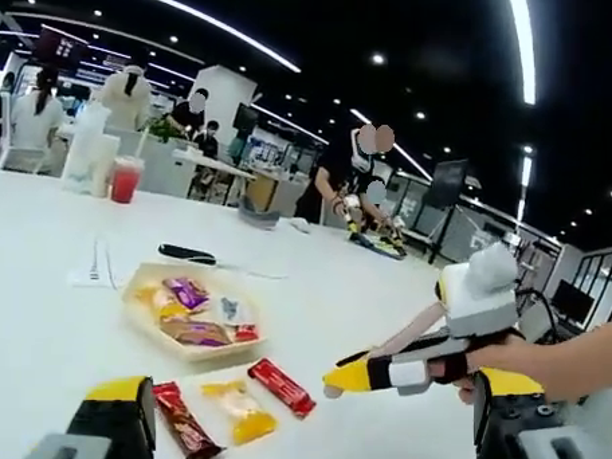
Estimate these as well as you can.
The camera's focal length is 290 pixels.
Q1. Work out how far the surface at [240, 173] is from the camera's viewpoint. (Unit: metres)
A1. It's 3.475 m away.

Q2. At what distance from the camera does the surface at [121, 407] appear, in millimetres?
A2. Approximately 67 mm.

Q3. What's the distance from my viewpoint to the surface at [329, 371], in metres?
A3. Close to 0.362 m.

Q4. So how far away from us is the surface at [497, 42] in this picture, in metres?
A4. I'd say 1.909 m.

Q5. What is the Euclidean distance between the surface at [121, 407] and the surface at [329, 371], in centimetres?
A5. About 34.0 cm.

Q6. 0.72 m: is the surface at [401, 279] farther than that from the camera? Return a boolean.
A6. True

